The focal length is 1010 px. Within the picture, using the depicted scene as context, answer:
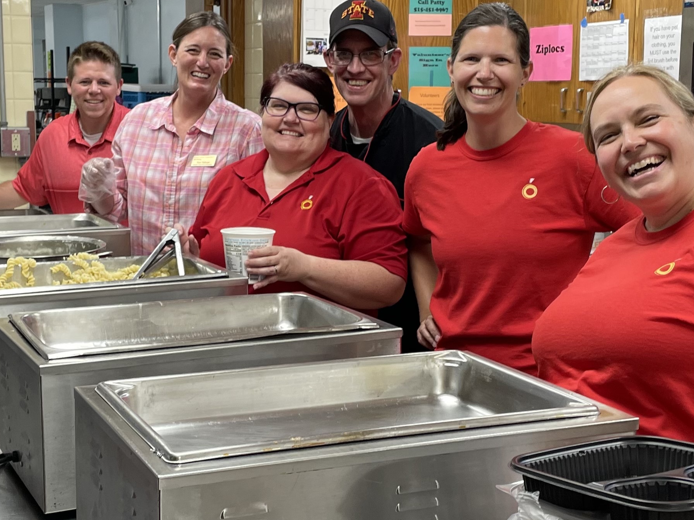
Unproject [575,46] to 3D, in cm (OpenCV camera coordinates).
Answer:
(97, -91, 425)

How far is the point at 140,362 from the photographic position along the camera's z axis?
58.2 inches

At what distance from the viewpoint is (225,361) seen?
61.2 inches

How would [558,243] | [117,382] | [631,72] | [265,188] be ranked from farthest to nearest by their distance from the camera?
[265,188]
[558,243]
[631,72]
[117,382]

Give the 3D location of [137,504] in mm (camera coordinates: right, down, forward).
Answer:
(-218, 253, 1059)

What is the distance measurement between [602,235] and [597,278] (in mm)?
2304

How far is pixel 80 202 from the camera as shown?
12.4 ft

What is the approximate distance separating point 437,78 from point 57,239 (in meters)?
2.63

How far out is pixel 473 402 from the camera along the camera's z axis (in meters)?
1.44

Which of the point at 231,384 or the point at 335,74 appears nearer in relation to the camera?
the point at 231,384

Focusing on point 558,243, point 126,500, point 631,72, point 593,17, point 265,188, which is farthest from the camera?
point 593,17

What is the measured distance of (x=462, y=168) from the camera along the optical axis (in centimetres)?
217

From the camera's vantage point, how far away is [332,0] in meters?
4.62

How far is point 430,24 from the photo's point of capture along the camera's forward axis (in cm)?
479

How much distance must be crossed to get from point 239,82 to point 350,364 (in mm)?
3904

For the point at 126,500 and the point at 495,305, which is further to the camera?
the point at 495,305

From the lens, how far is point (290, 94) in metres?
2.38

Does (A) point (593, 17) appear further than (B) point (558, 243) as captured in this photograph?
Yes

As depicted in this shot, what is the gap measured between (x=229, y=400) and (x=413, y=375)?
0.92 ft

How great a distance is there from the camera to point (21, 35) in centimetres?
449

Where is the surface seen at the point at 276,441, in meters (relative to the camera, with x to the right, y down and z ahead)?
(-0.07, 0.19, 1.08)

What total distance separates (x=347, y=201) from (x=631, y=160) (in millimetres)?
943

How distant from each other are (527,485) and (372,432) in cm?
20
